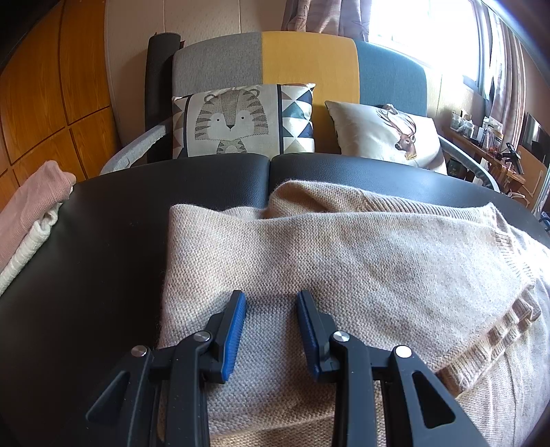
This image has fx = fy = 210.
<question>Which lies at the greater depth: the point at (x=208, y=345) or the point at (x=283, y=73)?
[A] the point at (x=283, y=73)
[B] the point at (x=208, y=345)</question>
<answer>[A] the point at (x=283, y=73)</answer>
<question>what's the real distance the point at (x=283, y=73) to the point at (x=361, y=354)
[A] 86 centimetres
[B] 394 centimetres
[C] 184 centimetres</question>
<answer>[A] 86 centimetres</answer>
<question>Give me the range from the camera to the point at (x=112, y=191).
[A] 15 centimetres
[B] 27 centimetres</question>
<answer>[B] 27 centimetres</answer>
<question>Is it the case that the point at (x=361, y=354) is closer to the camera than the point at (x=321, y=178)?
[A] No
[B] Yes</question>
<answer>[B] Yes</answer>
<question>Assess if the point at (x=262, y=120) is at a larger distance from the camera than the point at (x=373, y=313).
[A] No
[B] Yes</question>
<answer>[B] Yes</answer>
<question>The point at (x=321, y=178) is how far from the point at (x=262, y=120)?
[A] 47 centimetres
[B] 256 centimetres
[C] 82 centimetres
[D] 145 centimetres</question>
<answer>[A] 47 centimetres</answer>
